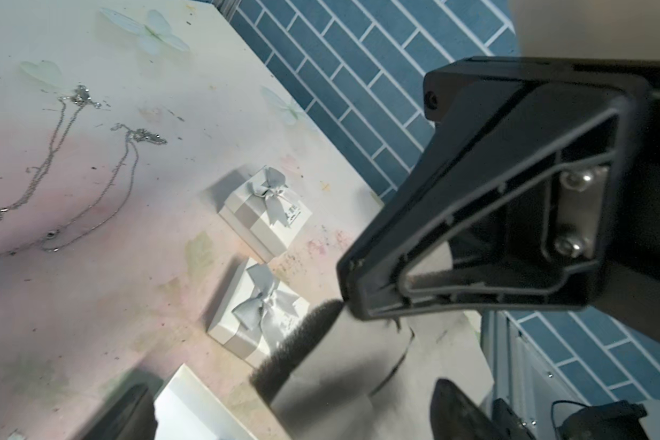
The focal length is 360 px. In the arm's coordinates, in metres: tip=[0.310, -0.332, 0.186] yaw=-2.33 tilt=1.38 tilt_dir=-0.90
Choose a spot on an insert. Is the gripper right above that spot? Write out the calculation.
Insert: pixel (344, 372)
Spot straight below the gripper: (291, 386)
Error right in the image ≈ 0.011 m
Error up in the image ≈ 0.003 m
Image right, in the arm's axes = (cos(yaw), sin(yaw)) = (cos(-2.33), sin(-2.33)) = (-0.688, -0.725)
Image up, in the arm's axes = (-sin(yaw), cos(yaw)) = (0.725, -0.688)
Move = error right · image right + error up · image up = 0.011 · (-0.688, -0.725) + 0.003 · (0.725, -0.688) = (-0.005, -0.010) m
New position = tip + move = (0.310, -0.332) + (-0.005, -0.010) = (0.305, -0.342) m
Length of the move = √((-0.005)² + (-0.010)²) = 0.011 m
Lined up (within 0.02 m)? 0.011 < 0.02, so yes
